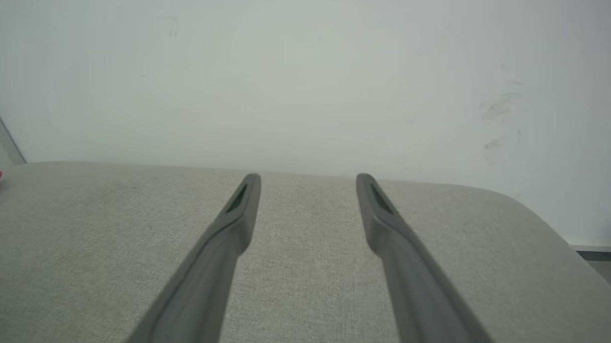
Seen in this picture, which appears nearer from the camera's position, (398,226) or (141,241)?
(398,226)

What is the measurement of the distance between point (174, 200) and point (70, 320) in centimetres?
19.0

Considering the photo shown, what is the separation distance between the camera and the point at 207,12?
50.0 cm

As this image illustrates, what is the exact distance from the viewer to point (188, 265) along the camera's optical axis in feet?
0.220

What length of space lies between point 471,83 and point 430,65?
10.2 cm

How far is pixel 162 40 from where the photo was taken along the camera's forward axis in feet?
1.754

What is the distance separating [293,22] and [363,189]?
510mm

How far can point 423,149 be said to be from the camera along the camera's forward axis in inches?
23.34

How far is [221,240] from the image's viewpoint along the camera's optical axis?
0.076m

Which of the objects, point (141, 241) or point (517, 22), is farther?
point (517, 22)

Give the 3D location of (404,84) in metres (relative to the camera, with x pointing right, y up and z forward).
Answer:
(0.217, 0.193, 0.527)

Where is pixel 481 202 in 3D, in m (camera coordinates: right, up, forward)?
(0.299, -0.053, 0.405)

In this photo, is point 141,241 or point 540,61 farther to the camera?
point 540,61

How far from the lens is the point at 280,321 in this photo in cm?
22.1

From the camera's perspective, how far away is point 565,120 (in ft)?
1.711

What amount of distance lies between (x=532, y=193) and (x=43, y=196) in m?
1.066

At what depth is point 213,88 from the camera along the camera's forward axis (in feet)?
1.885
